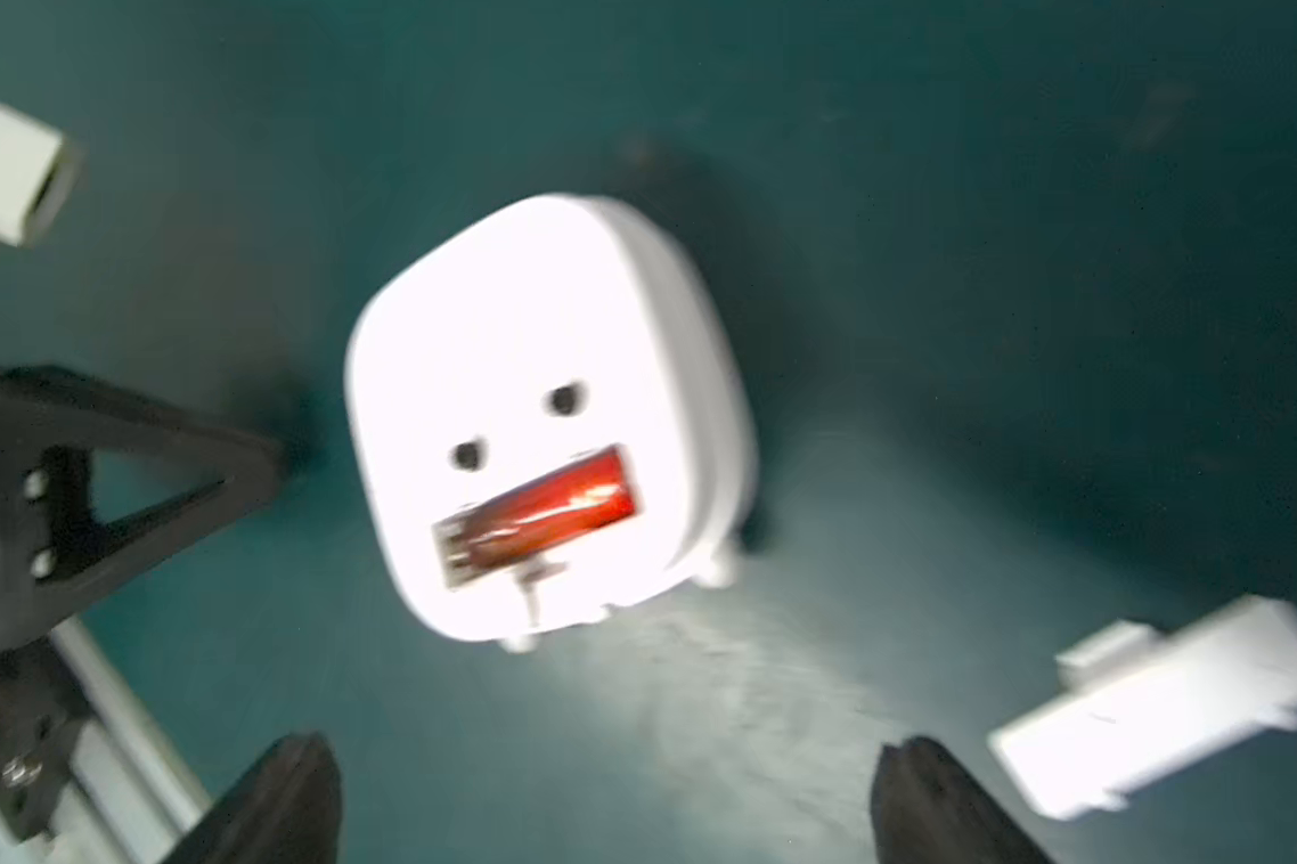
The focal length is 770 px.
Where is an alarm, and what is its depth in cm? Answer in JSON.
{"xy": [538, 343], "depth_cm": 17.8}
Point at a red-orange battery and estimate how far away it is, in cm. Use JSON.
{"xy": [544, 520], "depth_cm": 17.6}
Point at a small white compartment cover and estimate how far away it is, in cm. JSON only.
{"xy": [1165, 708], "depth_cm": 15.1}
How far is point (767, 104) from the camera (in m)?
0.197
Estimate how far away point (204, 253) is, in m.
0.300
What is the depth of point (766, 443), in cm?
19.1
